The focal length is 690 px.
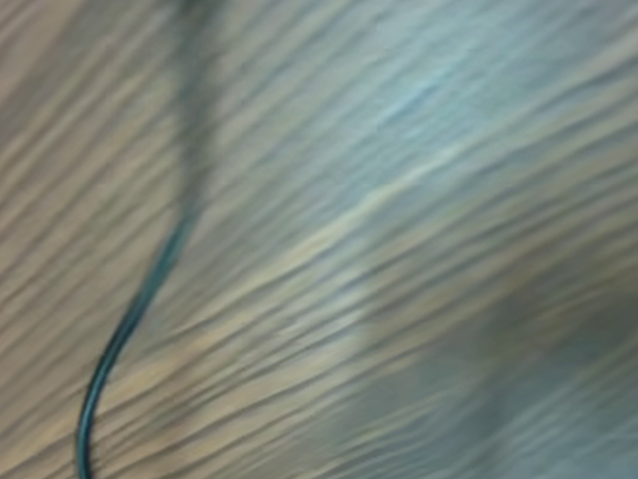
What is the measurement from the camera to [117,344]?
257 millimetres

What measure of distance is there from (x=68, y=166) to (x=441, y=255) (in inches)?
5.39

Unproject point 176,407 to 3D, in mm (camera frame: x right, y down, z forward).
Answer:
(-52, 62, 253)

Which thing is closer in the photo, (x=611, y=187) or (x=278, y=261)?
(x=611, y=187)

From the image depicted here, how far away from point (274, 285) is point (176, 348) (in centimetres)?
4.5

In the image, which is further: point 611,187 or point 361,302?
point 361,302

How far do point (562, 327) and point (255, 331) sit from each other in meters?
0.105

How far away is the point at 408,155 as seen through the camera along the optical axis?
0.737 ft

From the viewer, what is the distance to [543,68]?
212mm

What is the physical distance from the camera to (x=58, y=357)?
0.865ft

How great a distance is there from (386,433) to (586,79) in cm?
13.3

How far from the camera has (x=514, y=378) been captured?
22.2cm

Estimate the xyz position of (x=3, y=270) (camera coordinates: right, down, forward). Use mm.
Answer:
(-118, 12, 266)

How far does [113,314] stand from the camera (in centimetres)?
25.7

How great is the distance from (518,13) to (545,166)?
0.156 feet

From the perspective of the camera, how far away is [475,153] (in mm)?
219

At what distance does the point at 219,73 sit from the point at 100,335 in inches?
4.13

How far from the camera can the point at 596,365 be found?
0.704ft

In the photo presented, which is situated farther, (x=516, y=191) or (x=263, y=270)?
(x=263, y=270)

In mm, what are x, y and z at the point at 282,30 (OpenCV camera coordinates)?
(-11, -68, 232)

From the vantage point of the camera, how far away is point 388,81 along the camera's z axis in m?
0.224
